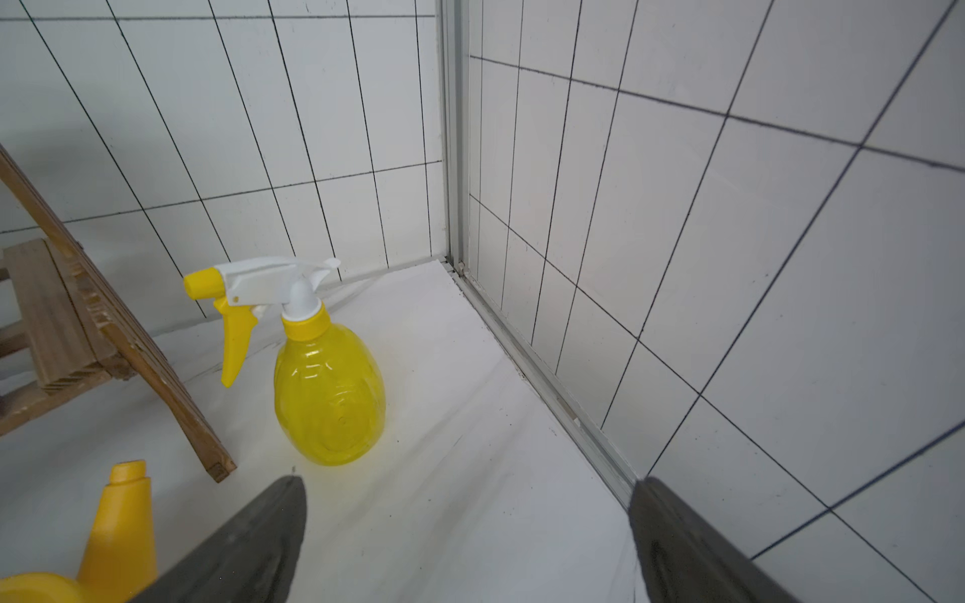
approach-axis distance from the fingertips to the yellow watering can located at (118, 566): 31 mm
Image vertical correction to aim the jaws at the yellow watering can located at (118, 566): down
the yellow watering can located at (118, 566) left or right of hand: left
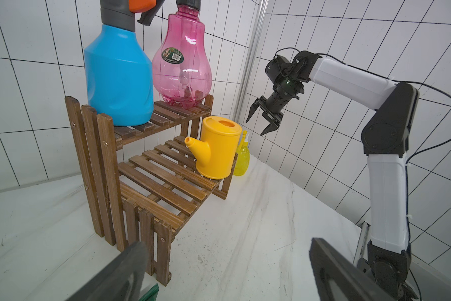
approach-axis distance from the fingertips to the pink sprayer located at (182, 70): 316 mm
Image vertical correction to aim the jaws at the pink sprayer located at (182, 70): up
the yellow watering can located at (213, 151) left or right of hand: left
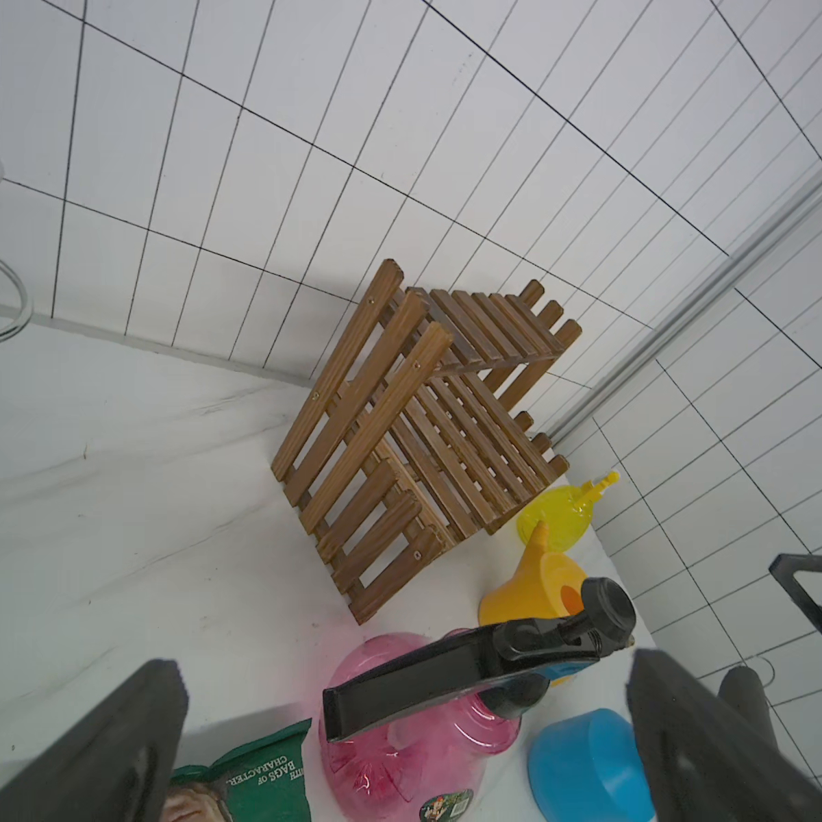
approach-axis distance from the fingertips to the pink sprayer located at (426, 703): 110 mm
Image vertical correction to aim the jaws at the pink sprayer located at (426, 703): down
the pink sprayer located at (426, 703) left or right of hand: right
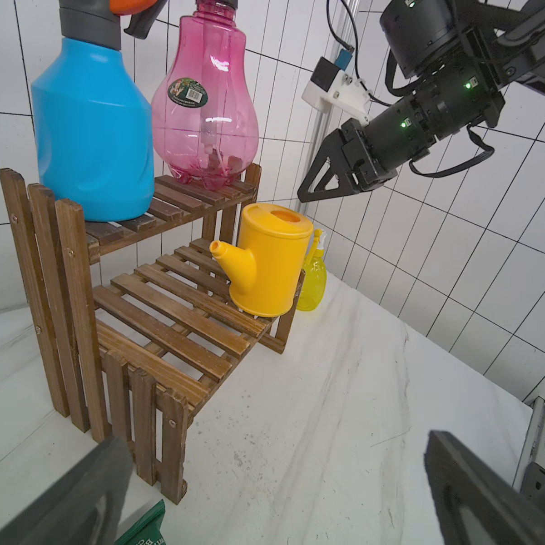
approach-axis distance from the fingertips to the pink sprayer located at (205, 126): 321 mm
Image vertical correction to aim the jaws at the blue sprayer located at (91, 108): up
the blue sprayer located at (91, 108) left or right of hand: left
